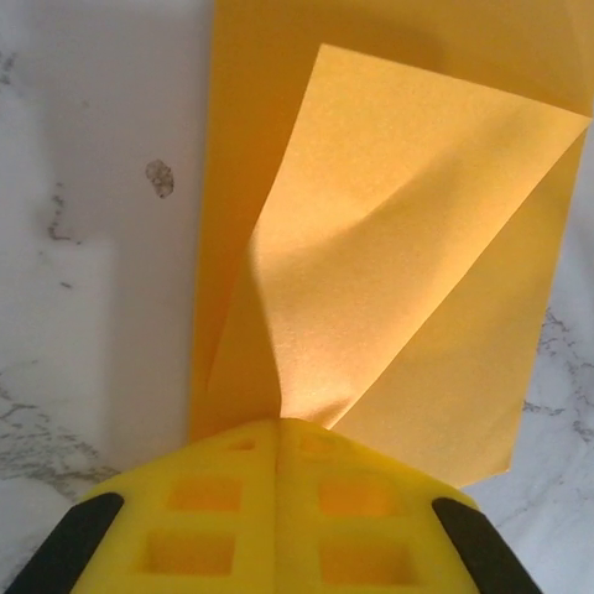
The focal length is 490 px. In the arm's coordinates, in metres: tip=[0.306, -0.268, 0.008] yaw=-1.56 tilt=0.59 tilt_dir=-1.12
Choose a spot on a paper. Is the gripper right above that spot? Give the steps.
Paper: at (397, 235)
Going straight down, the gripper lands at: (276, 445)
Gap right in the image ≈ 0.024 m
Gap up in the image ≈ 0.041 m
Image right, in the arm's axes = (cos(yaw), sin(yaw)) = (cos(-1.56), sin(-1.56)) = (0.011, -1.000)
Image up, in the arm's axes = (-sin(yaw), cos(yaw)) = (1.000, 0.011)
Move = gap right × image right + gap up × image up = 0.024 × (0.011, -1.000) + 0.041 × (1.000, 0.011) = (0.041, -0.024) m
Target = tip + move = (0.306, -0.268) + (0.041, -0.024) = (0.347, -0.292) m
Length of the move = √(0.041² + (-0.024)²) = 0.048 m
Lined up (within 0.02 m)? 0.048 ≥ 0.02, so no
